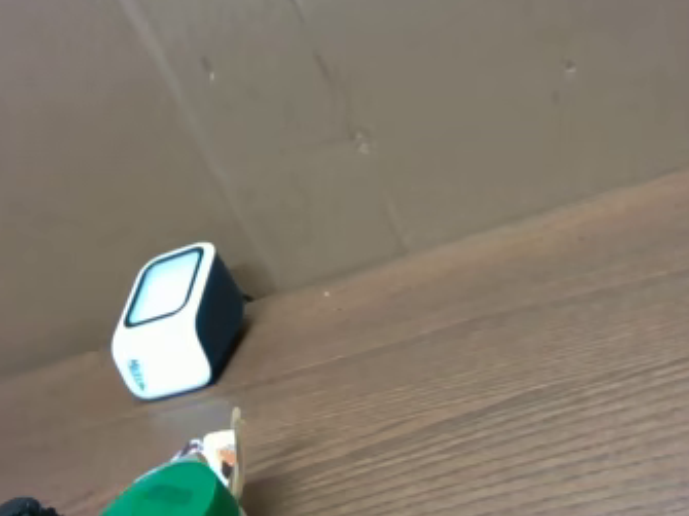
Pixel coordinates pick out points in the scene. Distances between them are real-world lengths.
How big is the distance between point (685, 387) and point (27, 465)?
544mm

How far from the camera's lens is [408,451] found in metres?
0.39

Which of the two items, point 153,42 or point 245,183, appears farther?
point 245,183

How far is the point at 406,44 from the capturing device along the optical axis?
1.862ft

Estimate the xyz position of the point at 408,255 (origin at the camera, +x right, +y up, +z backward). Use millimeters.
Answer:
(63, 2, -649)

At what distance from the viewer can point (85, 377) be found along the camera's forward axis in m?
0.73

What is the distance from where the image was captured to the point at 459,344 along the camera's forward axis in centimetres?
46.9

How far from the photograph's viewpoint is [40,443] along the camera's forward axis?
632mm

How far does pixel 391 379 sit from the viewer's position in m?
0.47

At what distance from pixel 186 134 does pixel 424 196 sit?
0.765ft

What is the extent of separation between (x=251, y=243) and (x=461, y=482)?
1.318 feet

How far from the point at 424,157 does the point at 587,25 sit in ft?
0.57

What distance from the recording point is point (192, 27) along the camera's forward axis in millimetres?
604

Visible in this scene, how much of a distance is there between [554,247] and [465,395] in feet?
0.60

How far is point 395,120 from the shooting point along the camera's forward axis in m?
0.60

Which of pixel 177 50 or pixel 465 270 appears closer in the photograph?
pixel 465 270

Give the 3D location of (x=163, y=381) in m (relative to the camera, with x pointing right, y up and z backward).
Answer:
(-0.155, -0.107, -0.588)

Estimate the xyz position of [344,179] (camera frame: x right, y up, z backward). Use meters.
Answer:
(0.002, 0.073, -0.637)

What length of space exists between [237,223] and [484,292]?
279 mm

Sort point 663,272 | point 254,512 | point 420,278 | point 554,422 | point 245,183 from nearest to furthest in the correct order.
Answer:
point 554,422, point 254,512, point 663,272, point 420,278, point 245,183

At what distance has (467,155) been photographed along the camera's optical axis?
59.9 cm

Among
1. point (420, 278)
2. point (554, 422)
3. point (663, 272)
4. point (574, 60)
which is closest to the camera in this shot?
point (554, 422)

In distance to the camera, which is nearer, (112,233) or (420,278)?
(420,278)
